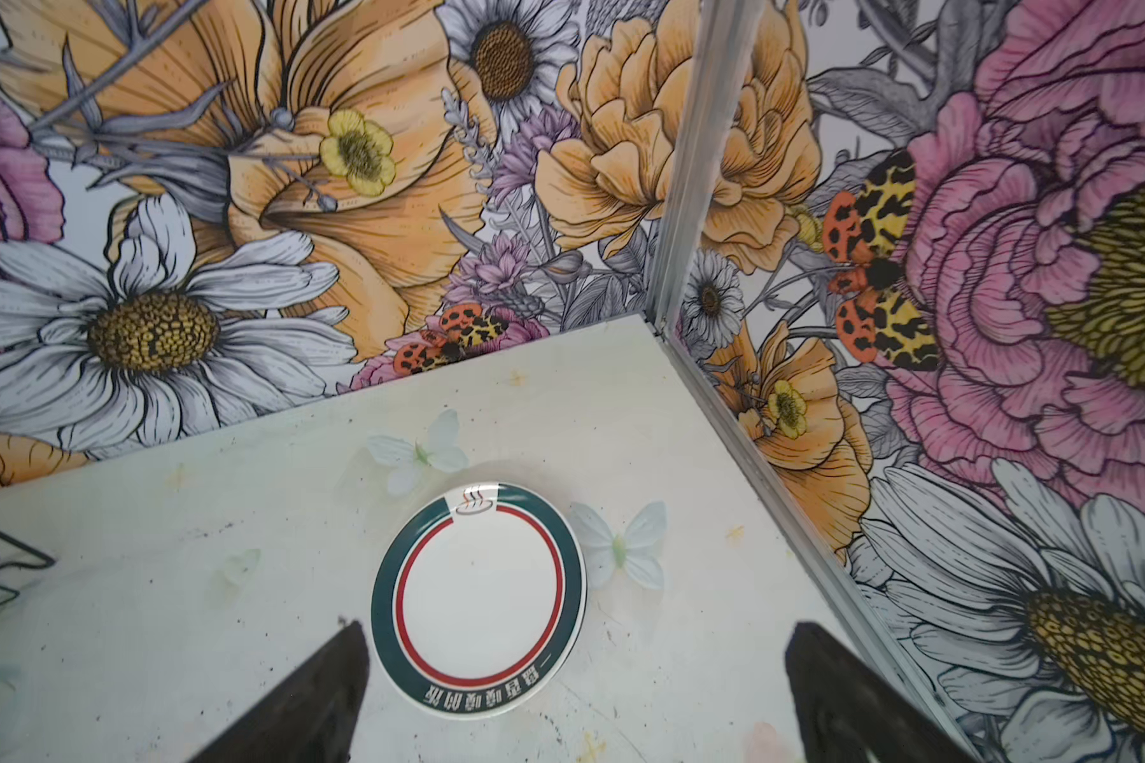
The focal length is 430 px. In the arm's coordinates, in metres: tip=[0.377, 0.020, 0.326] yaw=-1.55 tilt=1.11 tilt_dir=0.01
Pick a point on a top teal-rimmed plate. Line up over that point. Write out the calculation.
Top teal-rimmed plate: at (478, 599)
Spot straight below the gripper: (564, 719)
Gap right in the image ≈ -0.076 m
Gap up in the image ≈ 0.081 m
Image right, in the arm's axes = (cos(yaw), sin(yaw)) = (cos(-1.55), sin(-1.55)) = (0.021, -1.000)
Image up, in the arm's axes = (-sin(yaw), cos(yaw)) = (1.000, 0.021)
Move = gap right × image right + gap up × image up = -0.076 × (0.021, -1.000) + 0.081 × (1.000, 0.021) = (0.079, 0.078) m
Goal = tip + move = (0.377, 0.020) + (0.079, 0.078) = (0.456, 0.098) m
Length of the move = √(0.079² + 0.078²) = 0.111 m
Lined up to begin with (within 0.02 m)? 0.111 ≥ 0.02, so no
